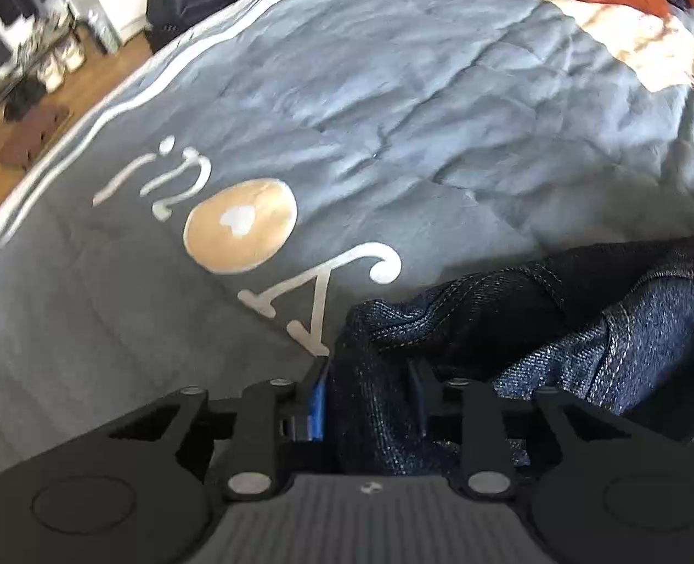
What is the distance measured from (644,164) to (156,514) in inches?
10.89

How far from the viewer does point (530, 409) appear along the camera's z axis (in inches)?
3.28

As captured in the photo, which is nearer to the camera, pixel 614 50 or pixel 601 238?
pixel 601 238

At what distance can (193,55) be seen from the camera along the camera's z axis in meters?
0.293

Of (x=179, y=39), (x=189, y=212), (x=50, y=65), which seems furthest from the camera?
(x=50, y=65)

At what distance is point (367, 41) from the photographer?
264 mm

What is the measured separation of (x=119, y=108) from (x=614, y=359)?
0.367m

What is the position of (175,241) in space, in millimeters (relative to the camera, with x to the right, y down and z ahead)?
(-94, -21, 210)

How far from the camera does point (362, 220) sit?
0.199m

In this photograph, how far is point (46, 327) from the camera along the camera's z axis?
0.203 meters

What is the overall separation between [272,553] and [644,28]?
45.4 cm

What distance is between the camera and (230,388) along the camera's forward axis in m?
0.174

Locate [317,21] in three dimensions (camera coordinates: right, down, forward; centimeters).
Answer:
(-2.7, -21.3, 28.8)

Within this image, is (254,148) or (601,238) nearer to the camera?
(601,238)

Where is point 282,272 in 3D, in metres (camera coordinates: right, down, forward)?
(-0.031, -0.004, 0.193)

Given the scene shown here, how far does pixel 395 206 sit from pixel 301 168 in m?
0.058

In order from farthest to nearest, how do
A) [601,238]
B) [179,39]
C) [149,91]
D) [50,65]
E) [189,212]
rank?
[50,65] > [179,39] > [149,91] > [189,212] > [601,238]

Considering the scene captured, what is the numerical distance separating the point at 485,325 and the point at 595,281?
0.180ft

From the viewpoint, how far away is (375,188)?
207 millimetres

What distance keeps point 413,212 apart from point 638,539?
176mm

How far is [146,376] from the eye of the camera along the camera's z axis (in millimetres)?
181

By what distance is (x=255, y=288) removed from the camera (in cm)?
19.1
